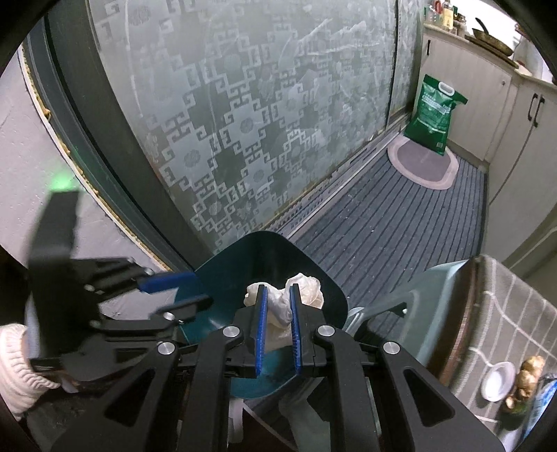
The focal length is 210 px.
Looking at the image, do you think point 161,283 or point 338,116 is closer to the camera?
point 161,283

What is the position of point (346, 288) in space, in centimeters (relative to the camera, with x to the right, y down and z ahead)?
(19.5, 15.3, 57.4)

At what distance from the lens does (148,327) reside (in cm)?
12.2

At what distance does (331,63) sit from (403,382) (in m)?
0.537

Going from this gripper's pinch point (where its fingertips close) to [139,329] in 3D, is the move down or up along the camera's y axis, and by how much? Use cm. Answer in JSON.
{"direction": "down", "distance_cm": 3.1}

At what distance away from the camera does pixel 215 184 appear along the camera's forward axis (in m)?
0.353

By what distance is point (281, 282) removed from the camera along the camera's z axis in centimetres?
44.9

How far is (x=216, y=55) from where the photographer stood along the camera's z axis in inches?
8.08

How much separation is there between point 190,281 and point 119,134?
0.195 m

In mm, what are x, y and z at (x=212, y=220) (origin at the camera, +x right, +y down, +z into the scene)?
(-127, -27, 399)

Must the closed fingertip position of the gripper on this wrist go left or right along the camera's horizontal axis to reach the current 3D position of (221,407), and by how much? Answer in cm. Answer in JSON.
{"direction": "left", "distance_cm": 1.7}

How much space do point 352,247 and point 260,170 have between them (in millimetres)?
390

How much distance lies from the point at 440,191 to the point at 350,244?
0.555 meters

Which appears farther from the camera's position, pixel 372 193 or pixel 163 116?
pixel 372 193

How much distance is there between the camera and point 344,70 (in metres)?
0.395

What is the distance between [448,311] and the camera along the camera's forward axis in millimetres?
121

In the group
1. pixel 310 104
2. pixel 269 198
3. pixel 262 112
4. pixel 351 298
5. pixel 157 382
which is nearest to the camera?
pixel 157 382

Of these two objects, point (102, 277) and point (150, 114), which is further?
point (150, 114)

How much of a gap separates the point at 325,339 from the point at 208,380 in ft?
0.145

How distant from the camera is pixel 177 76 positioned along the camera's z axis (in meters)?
0.192

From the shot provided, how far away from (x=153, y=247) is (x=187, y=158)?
149mm

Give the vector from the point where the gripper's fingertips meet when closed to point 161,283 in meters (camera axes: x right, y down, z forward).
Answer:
(-0.110, 0.009, 0.045)

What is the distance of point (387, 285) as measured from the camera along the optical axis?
0.560m

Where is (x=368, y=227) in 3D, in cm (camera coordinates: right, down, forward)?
(30.6, -2.2, 67.6)

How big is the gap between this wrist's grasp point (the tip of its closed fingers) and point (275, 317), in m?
0.022

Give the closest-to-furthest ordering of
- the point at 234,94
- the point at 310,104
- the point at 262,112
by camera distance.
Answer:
the point at 234,94, the point at 262,112, the point at 310,104

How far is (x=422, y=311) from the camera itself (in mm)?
156
